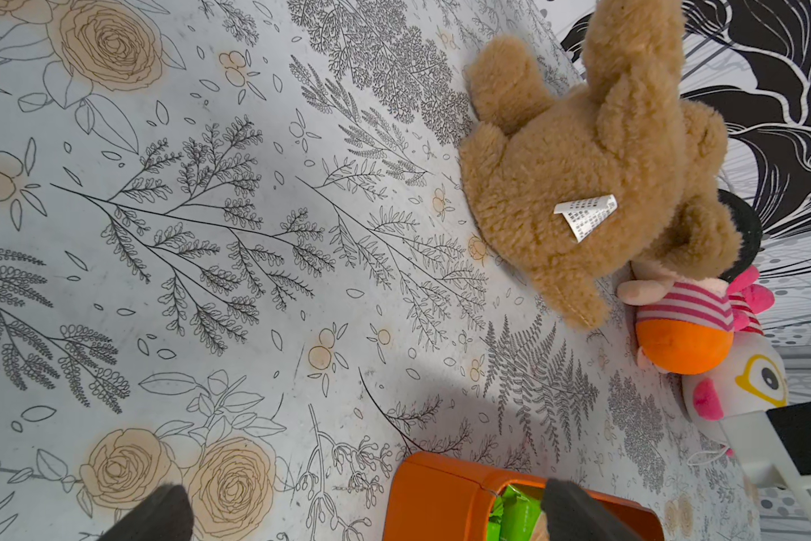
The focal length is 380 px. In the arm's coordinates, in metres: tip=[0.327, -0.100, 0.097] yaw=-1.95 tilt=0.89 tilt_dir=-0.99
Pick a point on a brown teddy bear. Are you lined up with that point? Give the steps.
Brown teddy bear: pixel (618, 140)
Where the gripper would land, going straight down: (240, 447)
Error right in the picture ≈ 0.164 m
Error up in the picture ≈ 0.144 m
Picture right, in the arm's axes = (cos(yaw), sin(yaw)) = (cos(-1.95), sin(-1.95)) = (-0.370, -0.929)
Picture up, in the arm's axes = (-sin(yaw), cos(yaw)) = (0.929, -0.370)
Move = error right × picture right + error up × picture up = 0.164 × (-0.370, -0.929) + 0.144 × (0.929, -0.370) = (0.073, -0.206) m
Target = tip + move = (0.327, -0.100) + (0.073, -0.206) = (0.400, -0.306) m
Distance to move = √(0.073² + (-0.206)²) = 0.219 m
Lined up (within 0.02 m)? 0.219 ≥ 0.02, so no
